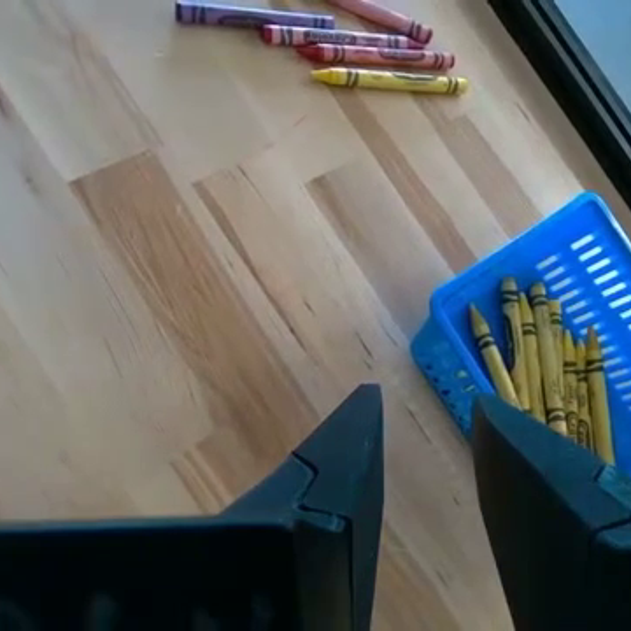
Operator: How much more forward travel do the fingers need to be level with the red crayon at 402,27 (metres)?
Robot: Approx. 0.260 metres
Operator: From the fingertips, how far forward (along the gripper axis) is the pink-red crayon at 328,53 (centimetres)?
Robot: Approx. 22.5 centimetres
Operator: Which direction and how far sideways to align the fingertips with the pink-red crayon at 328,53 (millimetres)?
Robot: Left by 41 millimetres
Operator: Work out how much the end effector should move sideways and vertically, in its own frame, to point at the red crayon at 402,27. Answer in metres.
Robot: Left by 0.003 metres, up by 0.096 metres
